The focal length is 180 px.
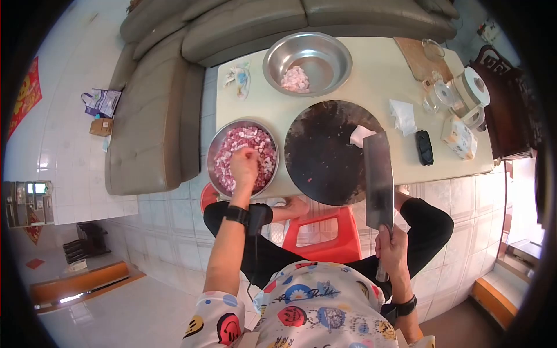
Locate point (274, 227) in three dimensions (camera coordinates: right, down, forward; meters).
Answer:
(-0.019, 0.263, 1.056)

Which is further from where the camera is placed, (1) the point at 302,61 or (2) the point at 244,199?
(1) the point at 302,61

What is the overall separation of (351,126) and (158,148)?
0.948 meters

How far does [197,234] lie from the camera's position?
48.80 inches

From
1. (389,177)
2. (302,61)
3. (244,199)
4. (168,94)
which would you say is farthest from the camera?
(168,94)

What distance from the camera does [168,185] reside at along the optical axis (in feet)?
2.820

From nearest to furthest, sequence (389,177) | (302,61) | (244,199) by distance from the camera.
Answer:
1. (389,177)
2. (244,199)
3. (302,61)

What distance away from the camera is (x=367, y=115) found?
455 mm

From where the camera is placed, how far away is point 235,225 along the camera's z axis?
0.380m

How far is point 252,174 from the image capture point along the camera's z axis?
0.449m

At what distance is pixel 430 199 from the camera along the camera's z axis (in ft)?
2.653

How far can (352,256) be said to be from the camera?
1.591ft

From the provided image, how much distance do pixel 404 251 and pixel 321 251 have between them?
0.960 feet

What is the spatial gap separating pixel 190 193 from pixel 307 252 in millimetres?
1042

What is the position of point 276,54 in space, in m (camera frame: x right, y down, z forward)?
(-0.004, -0.441, 0.494)

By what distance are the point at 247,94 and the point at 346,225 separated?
0.633 m

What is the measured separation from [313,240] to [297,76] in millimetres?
872

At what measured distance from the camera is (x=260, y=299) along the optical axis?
1.328 ft

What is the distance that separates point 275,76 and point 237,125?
0.219m

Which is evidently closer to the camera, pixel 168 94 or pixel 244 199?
pixel 244 199

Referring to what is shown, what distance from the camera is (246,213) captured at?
40.8cm

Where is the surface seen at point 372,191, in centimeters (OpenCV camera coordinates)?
(21.8, 1.8, 36.8)
